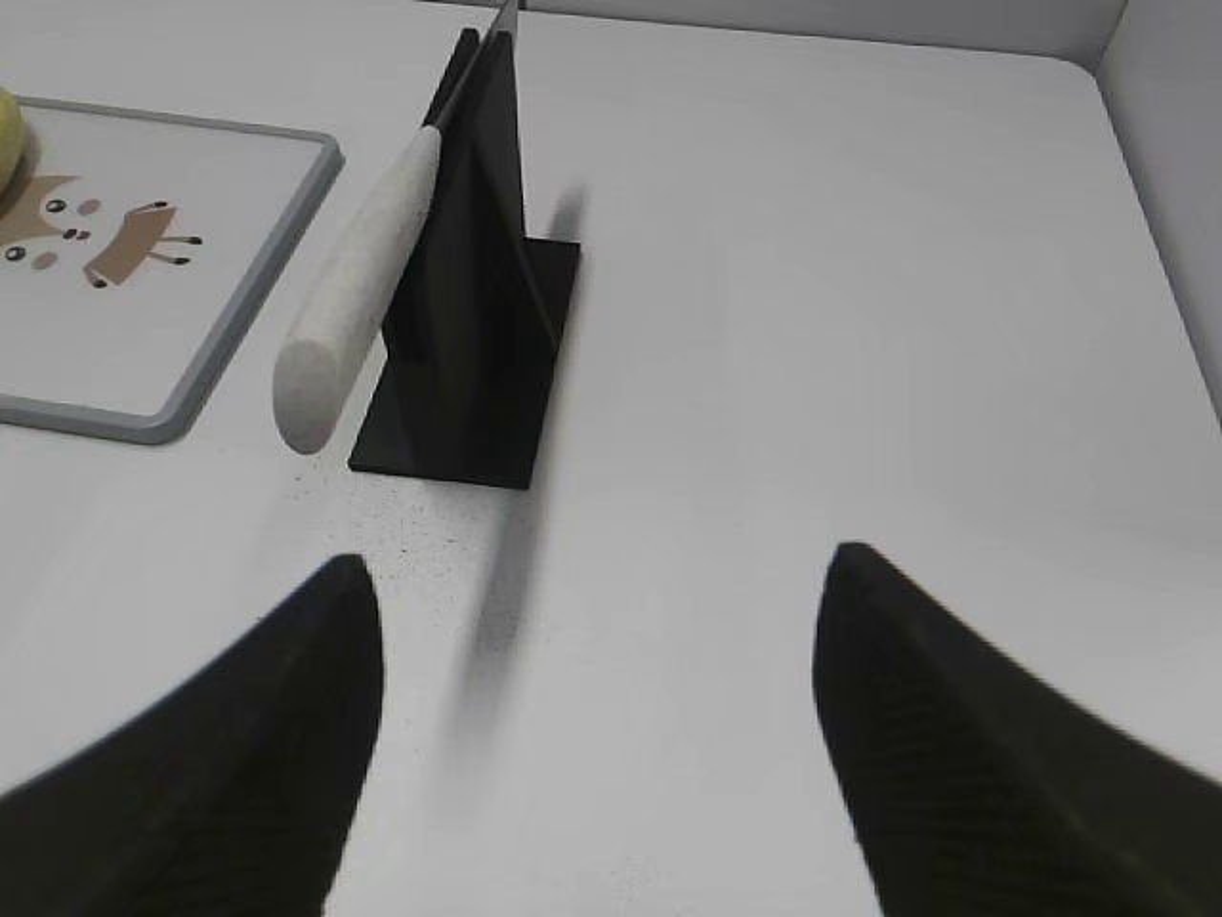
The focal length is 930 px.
1. Locate the handle in 3D relative to the camera. Output x, y, z in meters, where the axes are x right, y down, z forward.
-0.076, -0.019, 0.247
2. What are the camera-frame x, y, z coordinates of the blade, in meters? The axes are x right, y down, z forward.
-0.063, -0.117, 0.357
